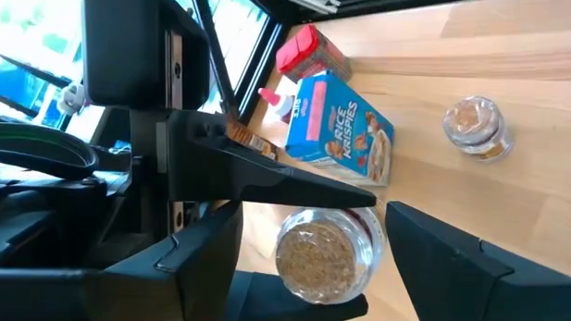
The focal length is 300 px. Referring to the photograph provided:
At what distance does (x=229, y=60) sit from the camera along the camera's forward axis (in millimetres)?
585

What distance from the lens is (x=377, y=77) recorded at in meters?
0.380

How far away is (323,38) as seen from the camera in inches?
15.00

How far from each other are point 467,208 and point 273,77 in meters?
0.398

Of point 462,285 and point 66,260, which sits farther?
point 66,260

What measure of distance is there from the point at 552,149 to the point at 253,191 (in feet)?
0.832

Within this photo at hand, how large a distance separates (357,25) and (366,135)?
0.750ft

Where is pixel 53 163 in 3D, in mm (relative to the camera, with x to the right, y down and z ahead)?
(-89, 1, 113)

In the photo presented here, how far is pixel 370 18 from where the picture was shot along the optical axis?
42.5 centimetres

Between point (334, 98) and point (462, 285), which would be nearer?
point (462, 285)

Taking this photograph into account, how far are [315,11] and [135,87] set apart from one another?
0.488 m

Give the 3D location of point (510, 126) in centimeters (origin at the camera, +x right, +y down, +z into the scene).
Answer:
(19.5, -3.0, 25.7)

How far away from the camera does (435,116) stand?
0.308 m

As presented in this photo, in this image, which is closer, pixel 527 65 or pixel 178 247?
pixel 178 247

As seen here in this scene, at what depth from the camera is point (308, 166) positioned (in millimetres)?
410

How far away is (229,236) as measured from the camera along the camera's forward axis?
3.54 inches

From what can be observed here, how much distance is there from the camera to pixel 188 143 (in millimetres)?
99

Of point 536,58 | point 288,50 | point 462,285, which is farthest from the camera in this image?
point 288,50

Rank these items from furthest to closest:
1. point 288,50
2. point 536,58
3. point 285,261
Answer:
point 288,50
point 536,58
point 285,261

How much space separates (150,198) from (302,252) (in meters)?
0.061

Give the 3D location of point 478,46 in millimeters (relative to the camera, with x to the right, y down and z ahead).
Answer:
(196, -115, 300)

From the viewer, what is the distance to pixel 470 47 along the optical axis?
30.6 cm

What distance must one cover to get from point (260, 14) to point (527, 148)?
0.493m
